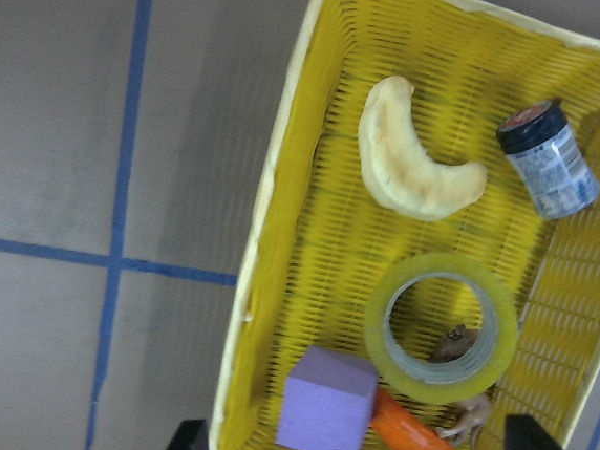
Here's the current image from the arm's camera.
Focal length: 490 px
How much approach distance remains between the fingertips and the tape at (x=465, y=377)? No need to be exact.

19 cm

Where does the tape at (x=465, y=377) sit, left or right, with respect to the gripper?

right

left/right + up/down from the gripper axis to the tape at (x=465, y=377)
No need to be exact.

9 cm to the right, then 5 cm down

